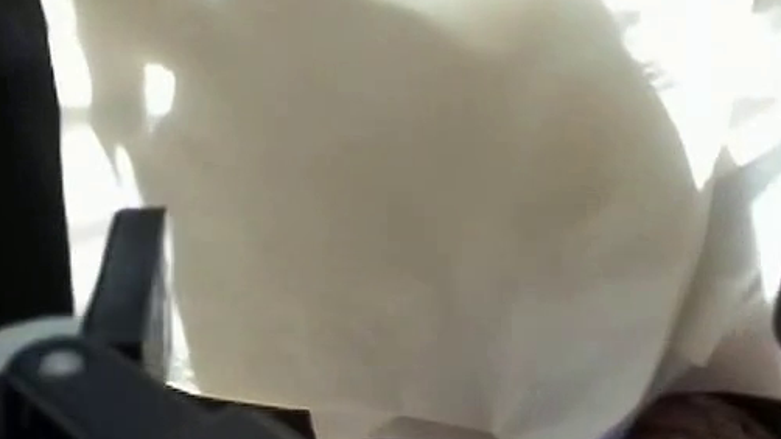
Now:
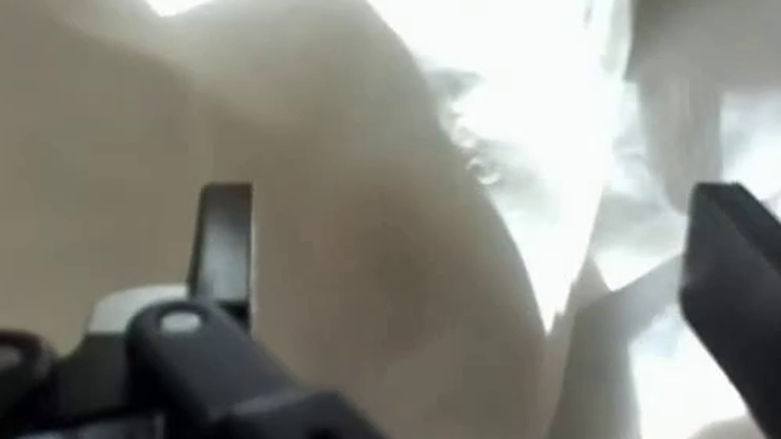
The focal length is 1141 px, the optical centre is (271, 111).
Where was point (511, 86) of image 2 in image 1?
[671, 19]
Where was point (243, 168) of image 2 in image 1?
[465, 89]
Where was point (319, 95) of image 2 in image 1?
[525, 33]
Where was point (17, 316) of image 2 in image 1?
[287, 208]
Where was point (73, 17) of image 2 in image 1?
out of view
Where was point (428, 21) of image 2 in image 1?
out of view
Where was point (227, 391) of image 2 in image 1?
on the gripper
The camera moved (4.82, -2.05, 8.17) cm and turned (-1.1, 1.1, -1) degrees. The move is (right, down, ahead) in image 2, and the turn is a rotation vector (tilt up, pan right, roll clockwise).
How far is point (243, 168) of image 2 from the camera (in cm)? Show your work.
Same point in image 1: (465, 89)
Lens distortion: small
Without the rotation = (465, 89) rotated by (1.1, -1.1, 1) degrees = (443, 70)
Parallax in x = 443 - 243 = 200 px
Pixels from centre = 443 - 271 = 172 px
Depth = (focal length · move right - pixels from centre · move ahead) / parallax = (1141 · 4.82 - 172 · 8.17) / 200 = (5499.62 - 1405.24) / 200 = 4094.38 / 200 = 20.5 cm
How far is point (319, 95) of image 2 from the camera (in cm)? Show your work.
Same point in image 1: (525, 33)
Lens distortion: small
Without the rotation = (525, 33) rotated by (1.1, -1.1, 1) degrees = (504, 16)
Parallax in x = 504 - 319 = 185 px
Pixels from centre = 504 - 271 = 233 px
Depth = (focal length · move right - pixels from centre · move ahead) / parallax = (1141 · 4.82 - 233 · 8.17) / 185 = (5499.62 - 1903.61) / 185 = 3596.01 / 185 = 19.4 cm
